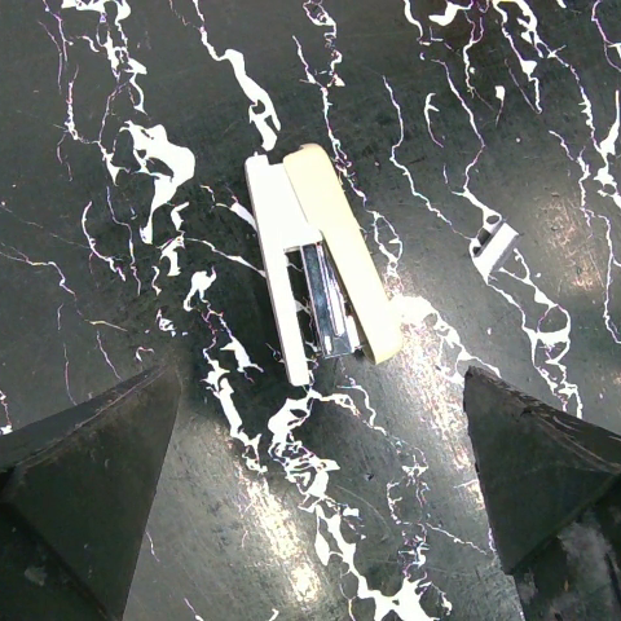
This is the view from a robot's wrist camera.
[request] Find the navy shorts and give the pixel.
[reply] The camera can't see the navy shorts from here.
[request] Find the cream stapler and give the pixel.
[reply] (312, 246)
